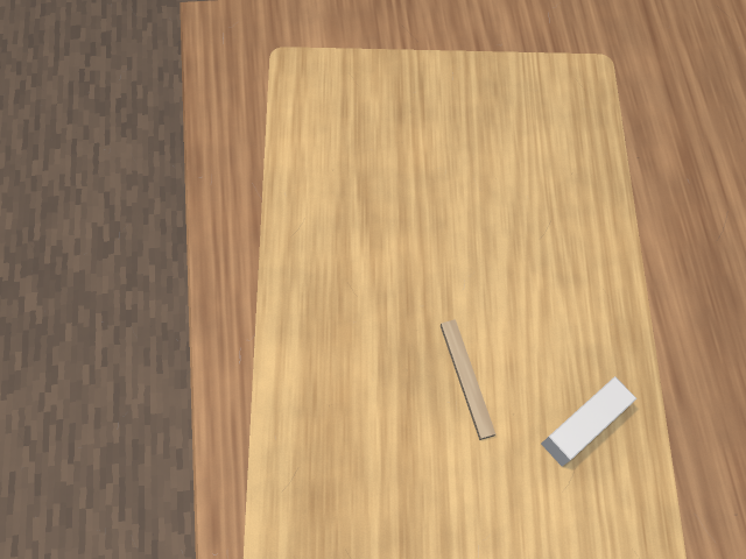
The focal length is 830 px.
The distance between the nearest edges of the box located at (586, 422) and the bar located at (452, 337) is 33 mm.
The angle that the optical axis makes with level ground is 67 degrees.
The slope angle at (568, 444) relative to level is 1 degree.
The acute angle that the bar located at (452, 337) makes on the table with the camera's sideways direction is 74 degrees.
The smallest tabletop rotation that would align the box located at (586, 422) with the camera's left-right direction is 40 degrees.
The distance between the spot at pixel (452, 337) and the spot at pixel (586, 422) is 112 mm.
